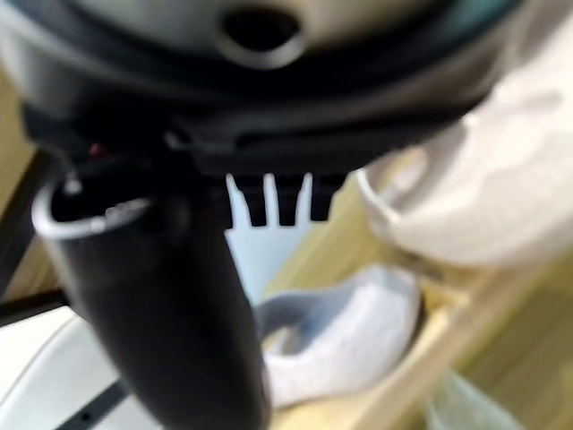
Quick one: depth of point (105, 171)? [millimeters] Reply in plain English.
From where the picture was taken, point (105, 171) is about 55 mm away.

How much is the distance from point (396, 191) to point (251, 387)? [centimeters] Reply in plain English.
The real-world distance between point (396, 191) and point (251, 387) is approximately 14.5 cm.

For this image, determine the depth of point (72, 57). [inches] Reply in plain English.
The depth of point (72, 57) is 1.7 in.

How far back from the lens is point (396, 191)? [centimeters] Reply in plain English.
Relative to the camera, point (396, 191) sits at a depth of 17.9 cm.

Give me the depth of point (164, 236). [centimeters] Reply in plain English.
The depth of point (164, 236) is 5.8 cm.

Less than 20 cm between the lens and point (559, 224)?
Yes

